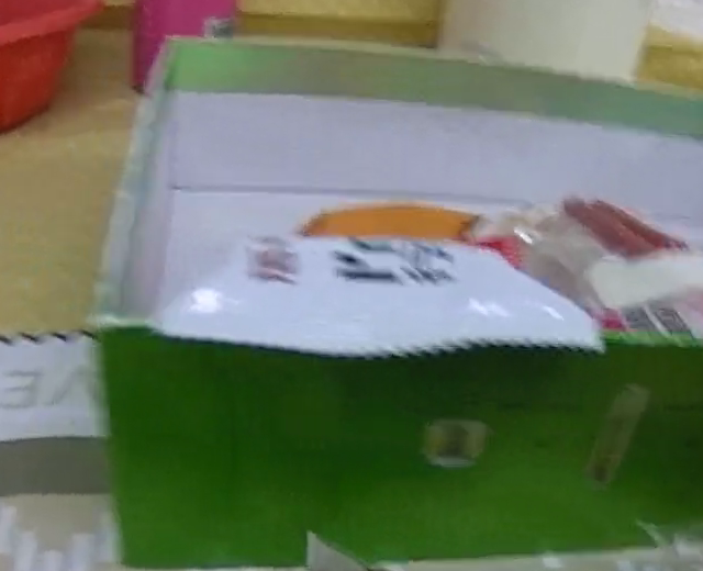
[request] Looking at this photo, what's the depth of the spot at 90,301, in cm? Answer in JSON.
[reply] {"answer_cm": 27.6}
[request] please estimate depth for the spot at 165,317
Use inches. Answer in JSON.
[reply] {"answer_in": 5.7}
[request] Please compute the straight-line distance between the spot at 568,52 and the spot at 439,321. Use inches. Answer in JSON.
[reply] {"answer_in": 14.8}
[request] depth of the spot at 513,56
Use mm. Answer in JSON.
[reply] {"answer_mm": 484}
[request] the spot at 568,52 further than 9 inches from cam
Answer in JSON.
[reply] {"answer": true}
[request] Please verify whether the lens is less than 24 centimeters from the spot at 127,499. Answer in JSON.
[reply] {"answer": true}
